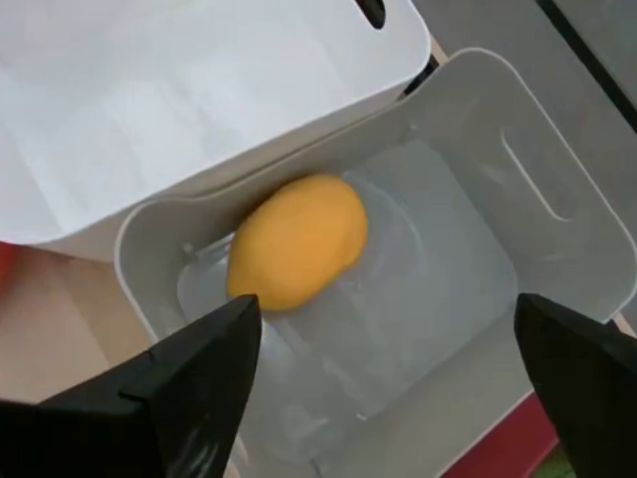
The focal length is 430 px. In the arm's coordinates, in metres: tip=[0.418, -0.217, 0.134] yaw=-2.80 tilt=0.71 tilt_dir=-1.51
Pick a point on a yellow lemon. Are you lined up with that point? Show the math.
Yellow lemon: at (297, 243)
Going straight down, the gripper lands at: (311, 351)
Offset right in the image ≈ -0.015 m
Offset up in the image ≈ 0.042 m
Image right, in the arm's axes = (cos(yaw), sin(yaw)) = (cos(-2.80), sin(-2.80)) = (-0.942, -0.335)
Image up, in the arm's axes = (-sin(yaw), cos(yaw)) = (0.335, -0.942)
Move = offset right × image right + offset up × image up = -0.015 × (-0.942, -0.335) + 0.042 × (0.335, -0.942) = (0.028, -0.035) m
New position = tip + move = (0.418, -0.217) + (0.028, -0.035) = (0.446, -0.252) m
Distance to move = √(0.028² + (-0.035)²) = 0.045 m
Lined up (within 0.02 m)? 0.045 ≥ 0.02, so no
